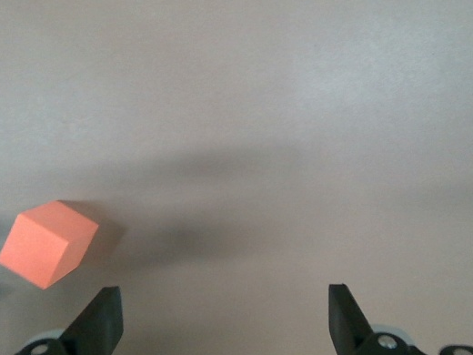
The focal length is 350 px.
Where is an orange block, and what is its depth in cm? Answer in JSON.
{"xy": [50, 238], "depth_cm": 34.9}
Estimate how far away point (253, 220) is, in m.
0.392
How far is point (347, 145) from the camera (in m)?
0.373
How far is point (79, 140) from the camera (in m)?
0.400
